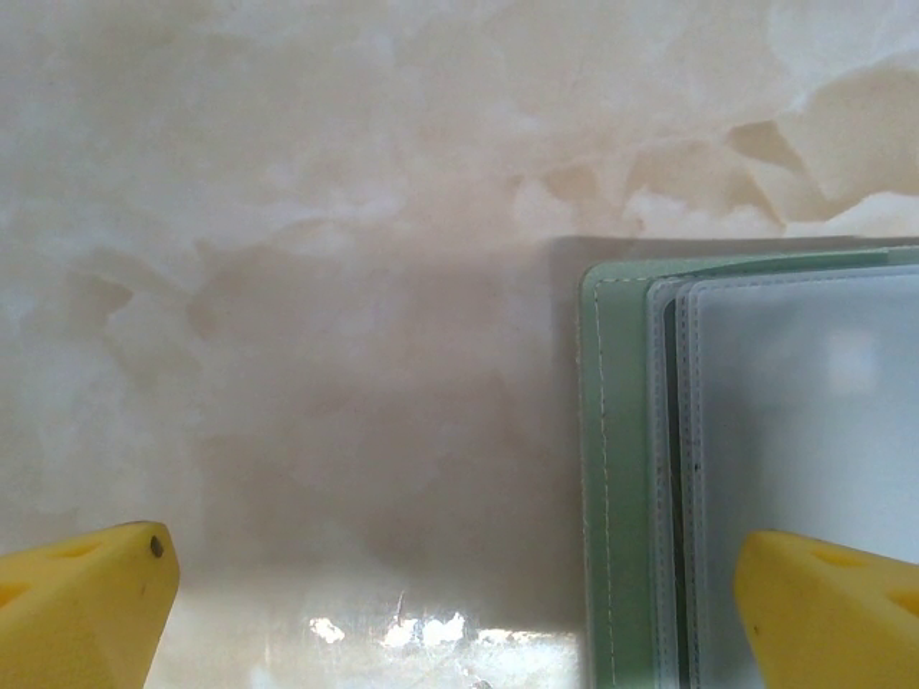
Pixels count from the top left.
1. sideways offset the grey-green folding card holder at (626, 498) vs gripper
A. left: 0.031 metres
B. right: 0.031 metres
B
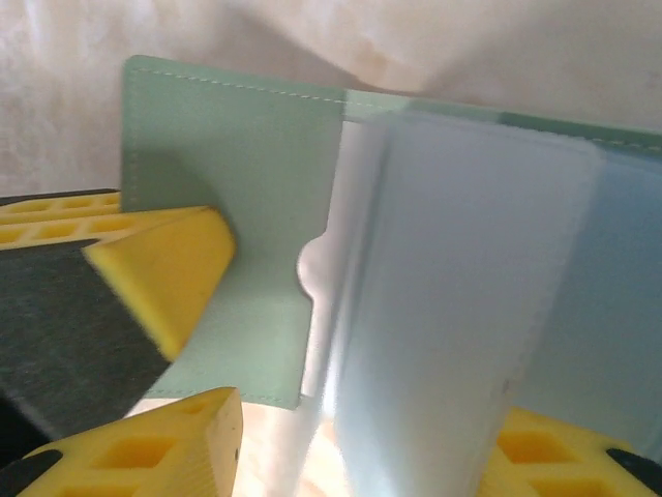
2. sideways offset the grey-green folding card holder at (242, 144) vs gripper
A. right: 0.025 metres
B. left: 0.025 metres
B
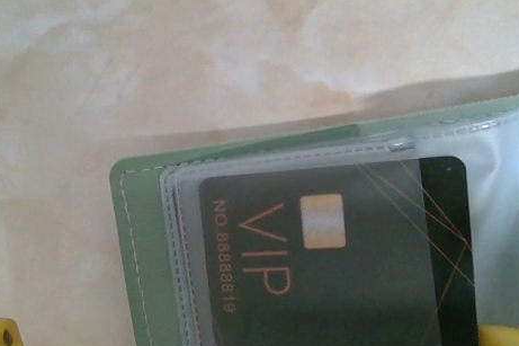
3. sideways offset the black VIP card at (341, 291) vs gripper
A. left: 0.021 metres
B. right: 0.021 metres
B
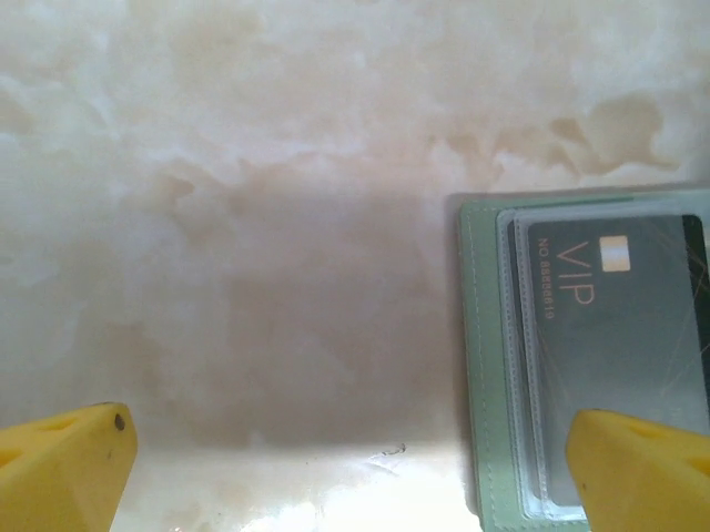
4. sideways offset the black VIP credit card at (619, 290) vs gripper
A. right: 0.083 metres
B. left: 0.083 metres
A
